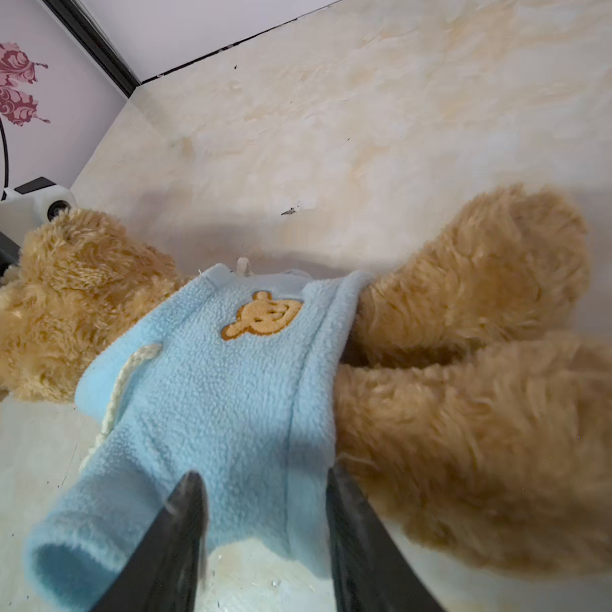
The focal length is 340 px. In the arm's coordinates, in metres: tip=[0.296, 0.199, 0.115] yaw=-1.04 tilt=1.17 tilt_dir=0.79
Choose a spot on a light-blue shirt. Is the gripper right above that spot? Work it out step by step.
Light-blue shirt: at (226, 411)
Going straight down, the gripper lands at: (289, 494)
Gap right in the picture ≈ -0.016 m
Gap up in the picture ≈ 0.024 m
Picture right, in the arm's axes = (cos(yaw), sin(yaw)) = (cos(-1.04), sin(-1.04)) = (0.506, -0.862)
Picture up, in the arm's axes = (-sin(yaw), cos(yaw)) = (0.862, 0.506)
Move = gap right · picture right + gap up · picture up = -0.016 · (0.506, -0.862) + 0.024 · (0.862, 0.506) = (0.013, 0.026) m
Goal = tip + move = (0.296, 0.199) + (0.013, 0.026) = (0.309, 0.225) m
Length of the move = √(0.013² + 0.026²) = 0.029 m
Lined up (within 0.02 m)? 0.029 ≥ 0.02, so no
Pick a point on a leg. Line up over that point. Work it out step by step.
Leg: at (424, 300)
Going straight down, the gripper lands at: (289, 494)
Gap right in the picture ≈ 0.053 m
Gap up in the picture ≈ 0.061 m
Picture right, in the arm's axes = (cos(yaw), sin(yaw)) = (cos(-1.04), sin(-1.04)) = (0.506, -0.862)
Picture up, in the arm's axes = (-sin(yaw), cos(yaw)) = (0.862, 0.506)
Move = gap right · picture right + gap up · picture up = 0.053 · (0.506, -0.862) + 0.061 · (0.862, 0.506) = (0.079, -0.015) m
Goal = tip + move = (0.296, 0.199) + (0.079, -0.015) = (0.375, 0.184) m
Length of the move = √(0.079² + (-0.015)²) = 0.080 m
Lined up before the move (within 0.02 m)? 0.080 ≥ 0.02, so no
